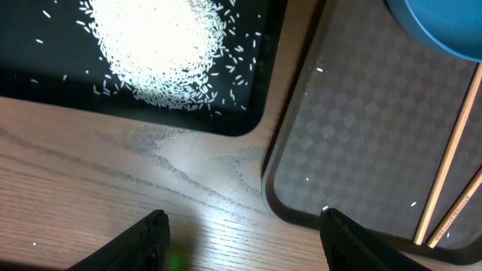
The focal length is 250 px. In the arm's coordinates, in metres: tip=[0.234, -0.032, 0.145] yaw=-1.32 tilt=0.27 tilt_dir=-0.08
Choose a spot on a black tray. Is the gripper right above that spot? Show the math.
Black tray: pixel (68, 55)
Where the gripper would land: (227, 138)
Error right in the image ≈ -0.144 m
Error up in the image ≈ 0.078 m
Image right, in the arm's axes = (cos(yaw), sin(yaw)) = (cos(-1.32), sin(-1.32)) = (0.248, -0.969)
Image up, in the arm's axes = (-sin(yaw), cos(yaw)) = (0.969, 0.248)
Move = error right * image right + error up * image up = -0.144 * (0.248, -0.969) + 0.078 * (0.969, 0.248) = (0.040, 0.159) m
Goal = tip + move = (0.234, -0.032) + (0.040, 0.159) = (0.274, 0.127) m
Length of the move = sqrt(0.040^2 + 0.159^2) = 0.164 m
Lined up (within 0.02 m)? 0.164 >= 0.02, so no
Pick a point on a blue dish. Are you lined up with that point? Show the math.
Blue dish: pixel (442, 22)
Where the gripper would land: (227, 138)
Error right in the image ≈ 0.207 m
Error up in the image ≈ 0.115 m
Image right, in the arm's axes = (cos(yaw), sin(yaw)) = (cos(-1.32), sin(-1.32)) = (0.248, -0.969)
Image up, in the arm's axes = (-sin(yaw), cos(yaw)) = (0.969, 0.248)
Move = error right * image right + error up * image up = 0.207 * (0.248, -0.969) + 0.115 * (0.969, 0.248) = (0.163, -0.172) m
Goal = tip + move = (0.234, -0.032) + (0.163, -0.172) = (0.397, -0.204) m
Length of the move = sqrt(0.163^2 + (-0.172)^2) = 0.237 m
Lined up (within 0.02 m)? 0.237 >= 0.02, so no
